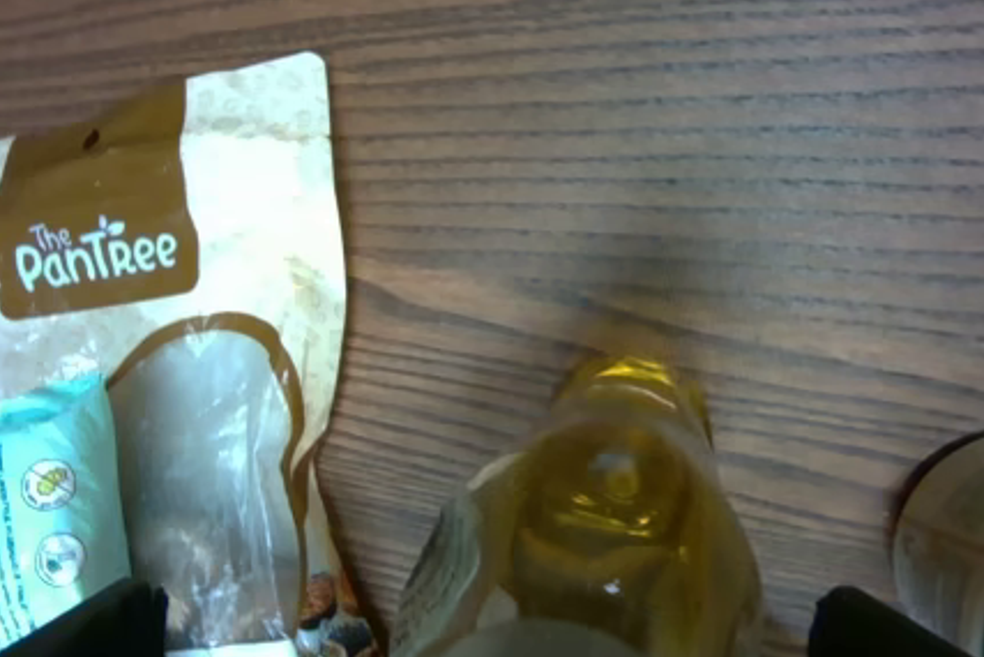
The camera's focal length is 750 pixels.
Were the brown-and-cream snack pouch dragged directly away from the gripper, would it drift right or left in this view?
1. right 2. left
2
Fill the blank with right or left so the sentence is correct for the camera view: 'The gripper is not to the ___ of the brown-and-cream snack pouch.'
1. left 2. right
1
